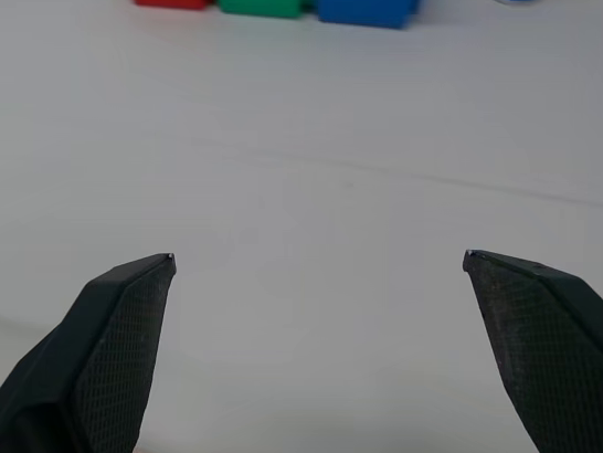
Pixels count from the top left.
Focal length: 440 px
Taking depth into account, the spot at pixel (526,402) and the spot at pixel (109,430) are 7.3 centimetres apart.
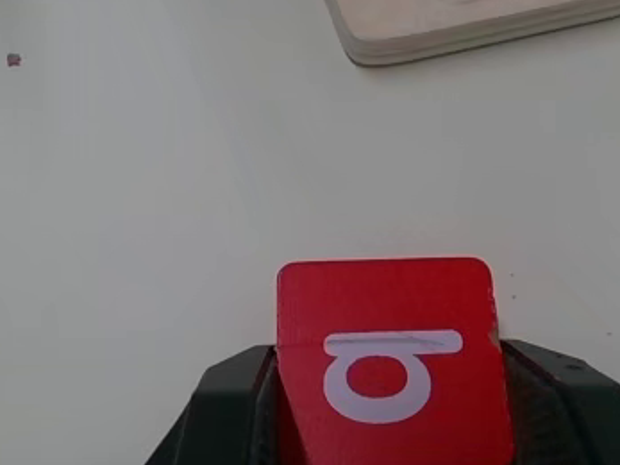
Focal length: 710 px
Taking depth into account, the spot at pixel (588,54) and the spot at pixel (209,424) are 10.8 centimetres apart.
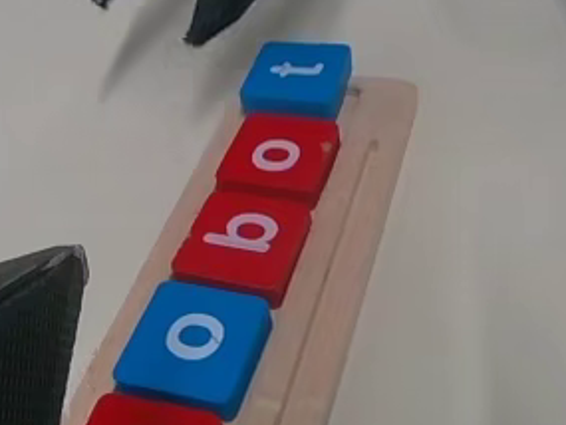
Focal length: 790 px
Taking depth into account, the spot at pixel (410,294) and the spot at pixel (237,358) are 5.7 centimetres apart.
